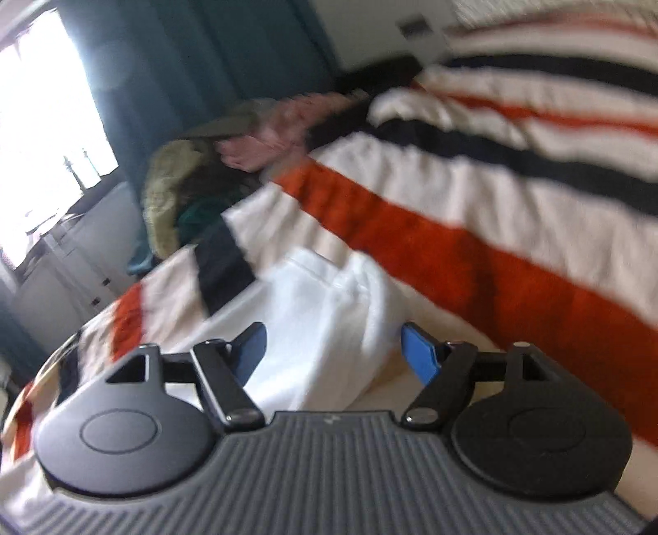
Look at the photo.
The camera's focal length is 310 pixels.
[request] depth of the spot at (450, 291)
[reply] 242 mm
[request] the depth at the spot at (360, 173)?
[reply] 484 mm
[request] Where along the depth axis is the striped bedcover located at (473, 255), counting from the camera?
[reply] 261 mm
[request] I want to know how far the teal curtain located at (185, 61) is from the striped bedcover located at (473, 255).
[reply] 1663 mm
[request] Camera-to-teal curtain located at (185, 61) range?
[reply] 1220 mm
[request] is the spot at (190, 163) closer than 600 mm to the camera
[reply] No
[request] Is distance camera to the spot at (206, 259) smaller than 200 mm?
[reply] No
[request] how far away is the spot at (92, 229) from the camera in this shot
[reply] 1235 mm
